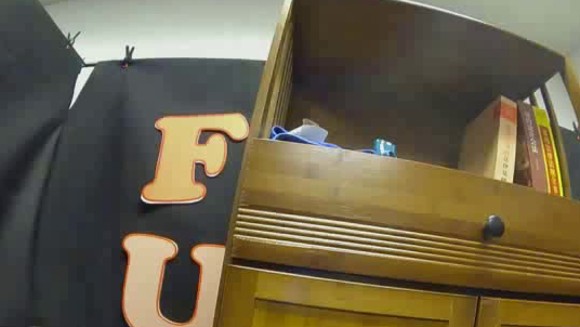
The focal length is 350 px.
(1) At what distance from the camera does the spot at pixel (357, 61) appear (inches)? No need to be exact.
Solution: 33 inches
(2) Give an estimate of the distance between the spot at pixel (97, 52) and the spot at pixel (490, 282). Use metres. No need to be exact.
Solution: 1.51 metres
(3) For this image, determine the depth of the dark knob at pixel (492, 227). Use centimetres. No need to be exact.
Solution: 34 centimetres
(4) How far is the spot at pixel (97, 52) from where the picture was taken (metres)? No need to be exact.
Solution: 1.22 metres
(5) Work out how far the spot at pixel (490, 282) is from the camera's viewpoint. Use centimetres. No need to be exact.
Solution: 32 centimetres
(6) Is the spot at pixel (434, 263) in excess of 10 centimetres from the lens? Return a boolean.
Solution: true
